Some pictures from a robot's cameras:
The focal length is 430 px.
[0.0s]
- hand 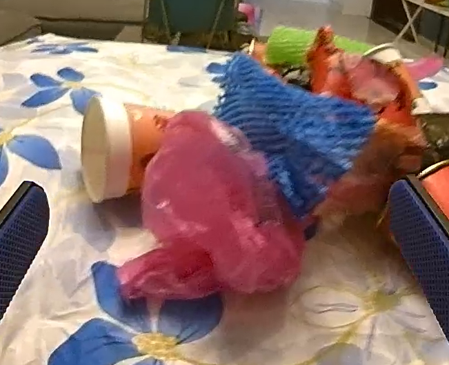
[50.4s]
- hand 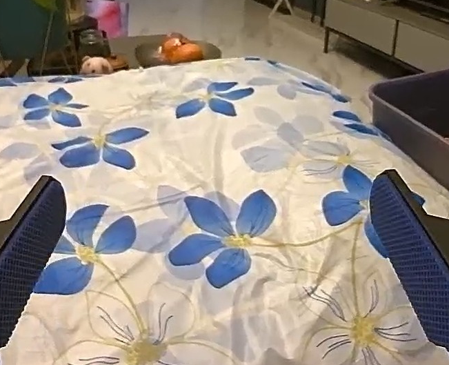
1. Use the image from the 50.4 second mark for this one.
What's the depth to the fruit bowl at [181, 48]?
97.2 cm
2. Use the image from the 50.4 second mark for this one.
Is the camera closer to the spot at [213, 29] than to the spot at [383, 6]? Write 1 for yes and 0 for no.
0
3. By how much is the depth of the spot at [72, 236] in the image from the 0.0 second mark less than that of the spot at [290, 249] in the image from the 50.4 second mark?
6.2 cm
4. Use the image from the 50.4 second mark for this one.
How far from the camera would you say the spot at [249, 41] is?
273.0 cm
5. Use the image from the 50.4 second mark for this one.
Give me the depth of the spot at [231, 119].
44.4 cm
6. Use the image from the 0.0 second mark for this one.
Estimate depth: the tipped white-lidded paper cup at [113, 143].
25.1 cm
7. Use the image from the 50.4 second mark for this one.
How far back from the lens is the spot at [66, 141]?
41.8 cm
